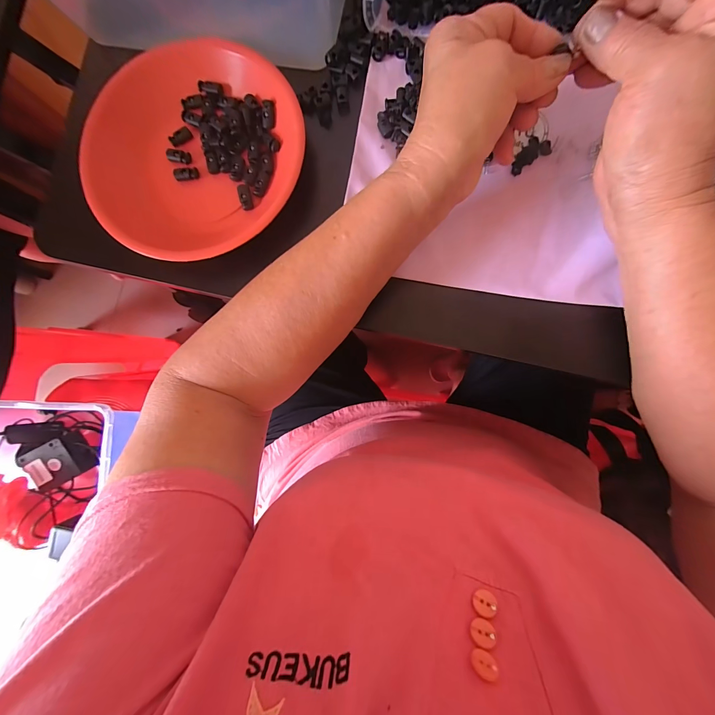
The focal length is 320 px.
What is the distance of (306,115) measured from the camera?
0.293 metres

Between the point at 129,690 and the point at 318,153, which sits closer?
the point at 129,690

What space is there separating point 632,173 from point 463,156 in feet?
0.324

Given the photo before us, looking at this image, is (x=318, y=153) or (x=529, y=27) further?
(x=318, y=153)

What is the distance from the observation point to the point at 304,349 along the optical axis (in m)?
0.232

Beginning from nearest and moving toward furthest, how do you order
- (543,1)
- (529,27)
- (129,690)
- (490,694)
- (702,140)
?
1. (129,690)
2. (490,694)
3. (702,140)
4. (529,27)
5. (543,1)

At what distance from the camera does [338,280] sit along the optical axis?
216mm

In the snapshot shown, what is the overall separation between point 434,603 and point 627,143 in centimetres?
27.3

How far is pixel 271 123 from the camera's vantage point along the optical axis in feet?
0.935

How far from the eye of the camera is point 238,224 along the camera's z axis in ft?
0.928

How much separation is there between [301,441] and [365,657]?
1.018ft

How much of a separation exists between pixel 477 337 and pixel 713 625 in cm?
19.9

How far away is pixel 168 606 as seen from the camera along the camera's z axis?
139 millimetres

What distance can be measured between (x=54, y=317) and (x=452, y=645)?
1674 millimetres

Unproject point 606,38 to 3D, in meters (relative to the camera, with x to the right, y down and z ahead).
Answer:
(0.143, -0.184, 0.184)

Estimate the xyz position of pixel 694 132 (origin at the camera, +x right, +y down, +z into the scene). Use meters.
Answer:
(0.175, -0.117, 0.166)

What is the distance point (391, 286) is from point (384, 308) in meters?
0.019

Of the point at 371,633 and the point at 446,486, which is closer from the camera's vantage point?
the point at 371,633

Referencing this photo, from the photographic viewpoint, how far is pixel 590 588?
0.165m

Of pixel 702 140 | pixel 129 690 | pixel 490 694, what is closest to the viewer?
pixel 129 690

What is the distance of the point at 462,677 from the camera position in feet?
0.458

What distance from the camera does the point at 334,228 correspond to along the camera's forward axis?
0.212 meters

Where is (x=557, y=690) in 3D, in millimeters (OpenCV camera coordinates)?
(86, 143, 137)
